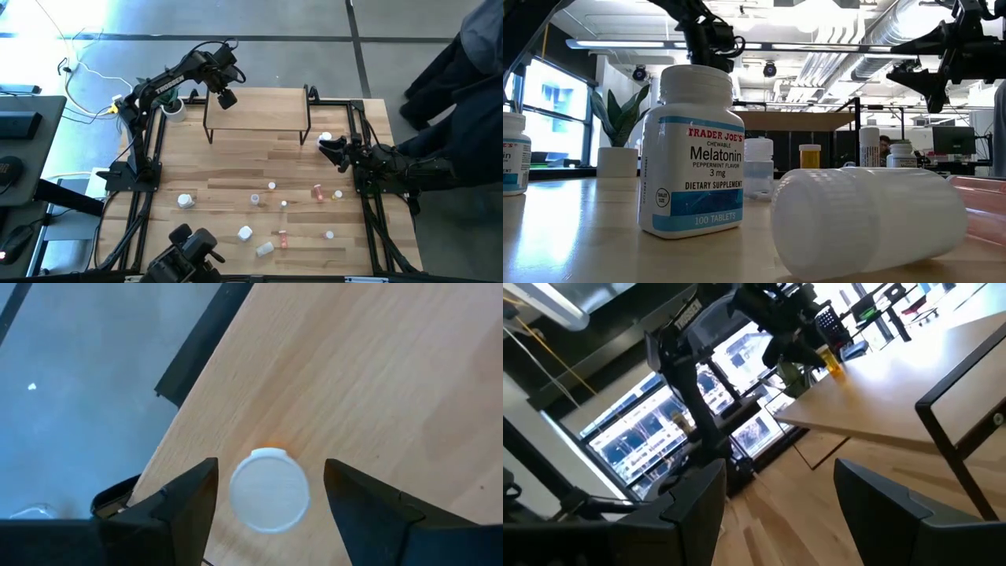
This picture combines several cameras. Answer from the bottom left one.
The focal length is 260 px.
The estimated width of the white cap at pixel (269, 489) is 27 millimeters.
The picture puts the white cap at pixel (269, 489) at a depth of 82 millimeters.
